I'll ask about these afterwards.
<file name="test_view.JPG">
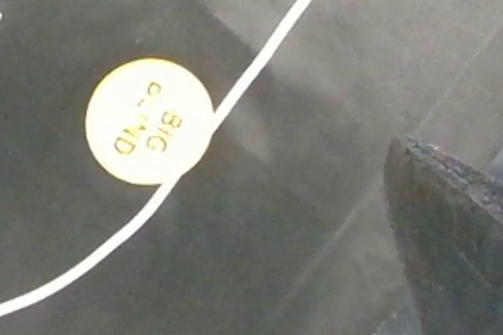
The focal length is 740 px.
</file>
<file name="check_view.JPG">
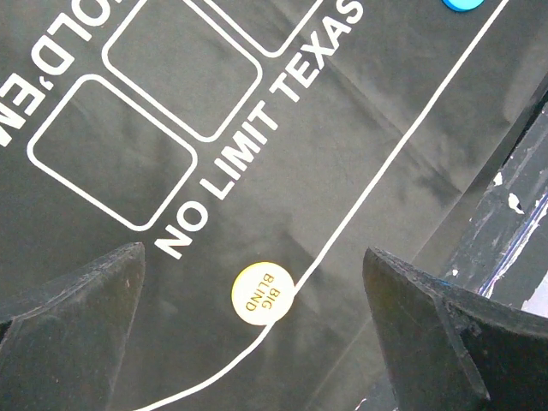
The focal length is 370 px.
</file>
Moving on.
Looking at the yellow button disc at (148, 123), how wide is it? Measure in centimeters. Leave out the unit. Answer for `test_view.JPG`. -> 5.1
